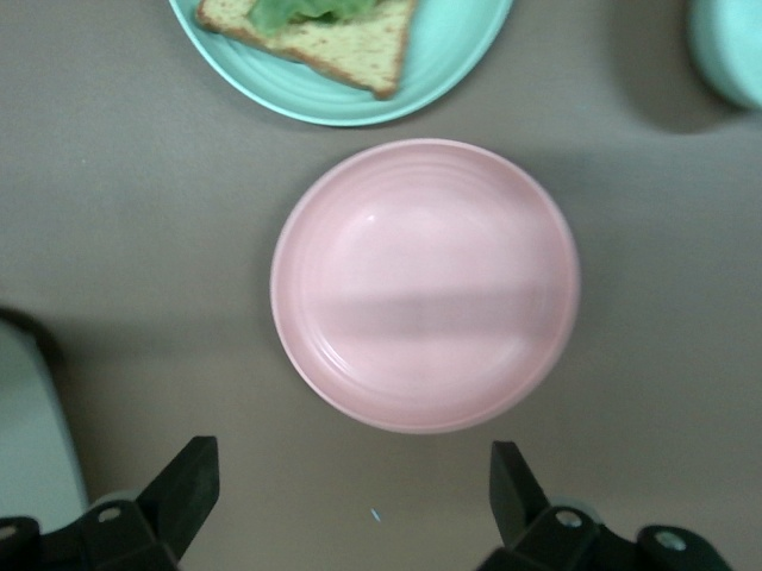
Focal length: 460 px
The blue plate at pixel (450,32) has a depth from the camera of 273 mm.
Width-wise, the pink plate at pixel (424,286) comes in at 205 mm.
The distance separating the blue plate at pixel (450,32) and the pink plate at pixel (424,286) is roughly 159 mm.
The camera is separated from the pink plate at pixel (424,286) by 323 mm.
